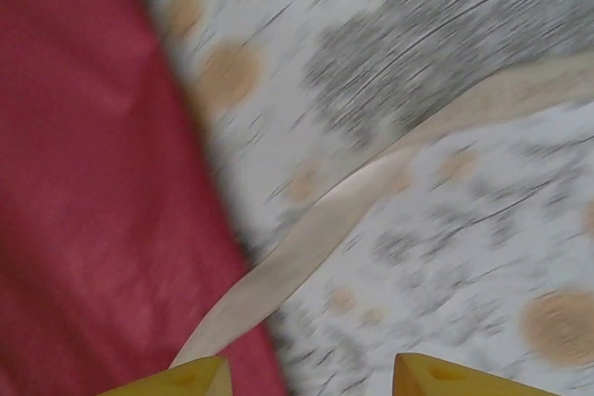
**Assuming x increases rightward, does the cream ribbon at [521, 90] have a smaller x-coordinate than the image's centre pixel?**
No.

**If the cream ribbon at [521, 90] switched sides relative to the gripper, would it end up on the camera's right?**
No.

